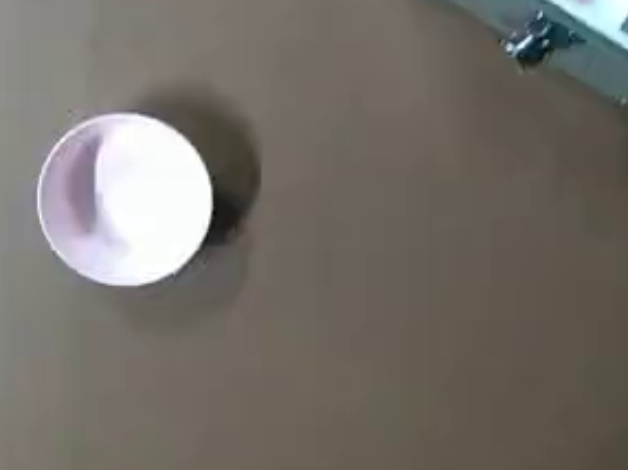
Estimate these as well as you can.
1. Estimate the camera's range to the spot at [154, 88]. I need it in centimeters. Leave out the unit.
59.7
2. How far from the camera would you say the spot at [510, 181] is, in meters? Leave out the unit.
0.649
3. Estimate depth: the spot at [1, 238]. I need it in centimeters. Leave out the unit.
60.3
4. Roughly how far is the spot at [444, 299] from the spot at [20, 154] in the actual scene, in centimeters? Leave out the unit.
33.3
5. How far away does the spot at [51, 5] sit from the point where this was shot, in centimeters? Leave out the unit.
57.2
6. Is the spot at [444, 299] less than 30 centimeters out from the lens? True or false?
False.
